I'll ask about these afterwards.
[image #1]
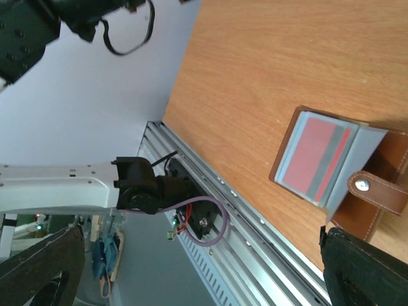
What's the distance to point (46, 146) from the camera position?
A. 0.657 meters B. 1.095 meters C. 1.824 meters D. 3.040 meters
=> A. 0.657 meters
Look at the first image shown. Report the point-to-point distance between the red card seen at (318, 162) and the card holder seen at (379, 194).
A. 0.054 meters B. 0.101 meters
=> B. 0.101 meters
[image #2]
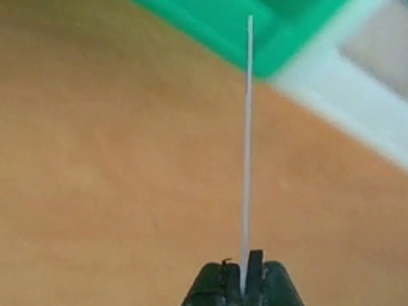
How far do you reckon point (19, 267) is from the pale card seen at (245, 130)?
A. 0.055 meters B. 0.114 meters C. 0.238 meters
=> B. 0.114 meters
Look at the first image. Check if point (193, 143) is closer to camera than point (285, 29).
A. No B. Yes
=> A. No
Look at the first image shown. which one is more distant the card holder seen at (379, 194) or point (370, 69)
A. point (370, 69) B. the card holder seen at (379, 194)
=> A. point (370, 69)
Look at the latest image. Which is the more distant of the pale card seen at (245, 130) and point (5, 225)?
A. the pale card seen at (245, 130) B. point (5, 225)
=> A. the pale card seen at (245, 130)
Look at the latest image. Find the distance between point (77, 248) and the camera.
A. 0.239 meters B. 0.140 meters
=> A. 0.239 meters
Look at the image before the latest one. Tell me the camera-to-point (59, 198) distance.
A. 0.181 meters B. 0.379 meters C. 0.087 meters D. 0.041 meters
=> B. 0.379 meters
